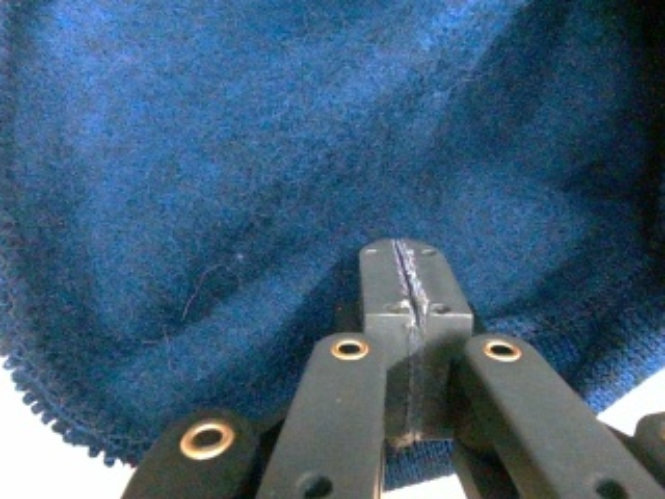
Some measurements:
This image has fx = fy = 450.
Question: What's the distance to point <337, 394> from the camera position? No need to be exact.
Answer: 64 mm

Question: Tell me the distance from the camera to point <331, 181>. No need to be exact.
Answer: 117 mm

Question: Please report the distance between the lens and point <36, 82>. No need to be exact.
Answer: 102 mm

